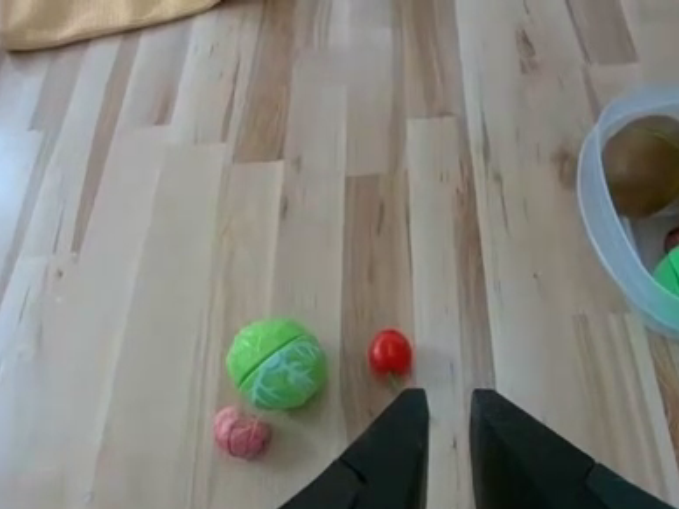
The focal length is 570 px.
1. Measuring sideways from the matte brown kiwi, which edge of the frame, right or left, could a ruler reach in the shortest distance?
right
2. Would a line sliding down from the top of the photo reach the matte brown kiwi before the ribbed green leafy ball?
yes
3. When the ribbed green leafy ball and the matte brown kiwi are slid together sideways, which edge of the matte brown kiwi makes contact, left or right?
left
